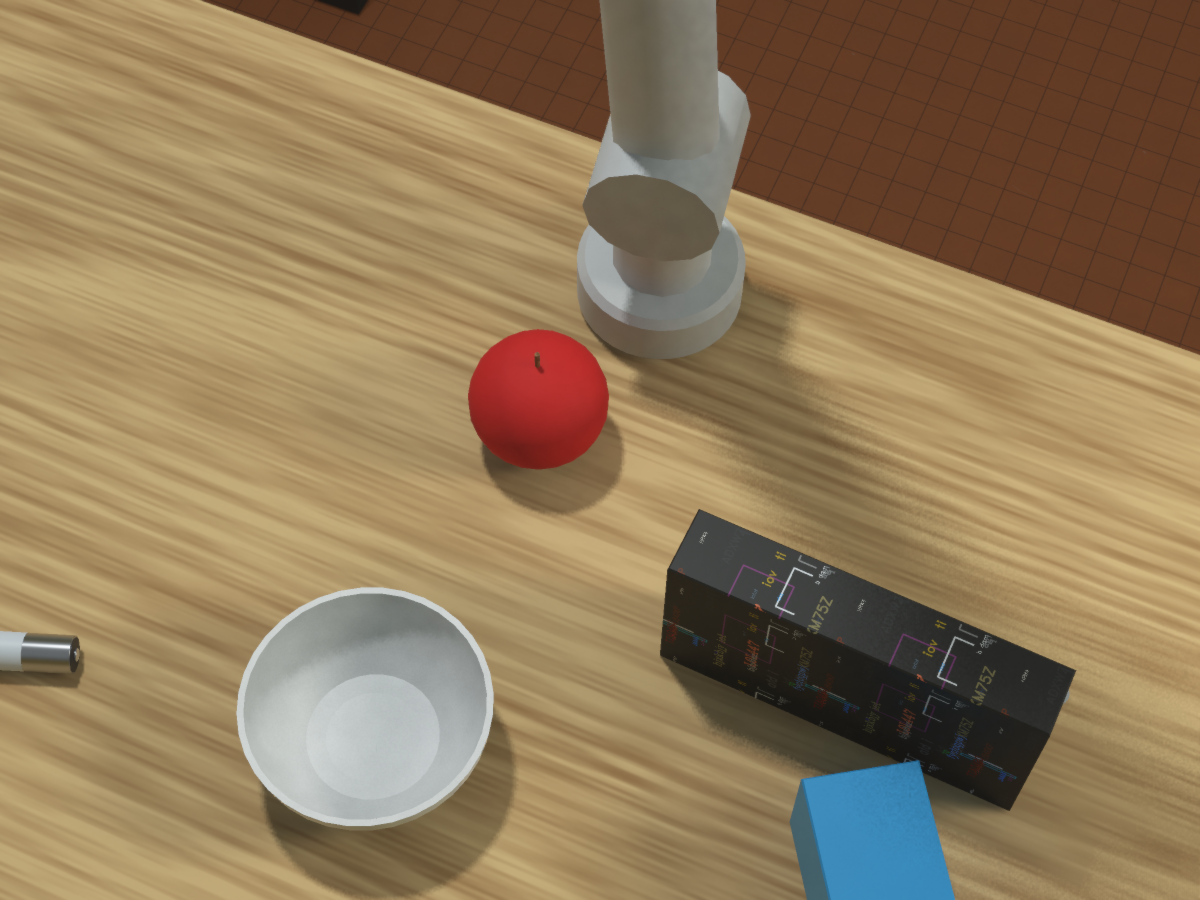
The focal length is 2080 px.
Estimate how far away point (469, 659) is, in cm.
95.3
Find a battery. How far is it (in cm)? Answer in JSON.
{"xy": [39, 652], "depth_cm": 97.0}
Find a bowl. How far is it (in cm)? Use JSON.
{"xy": [365, 708], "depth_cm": 97.3}
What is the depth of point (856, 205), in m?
2.246
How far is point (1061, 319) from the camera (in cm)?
108.7
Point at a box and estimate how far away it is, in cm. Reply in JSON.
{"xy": [860, 659], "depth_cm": 89.5}
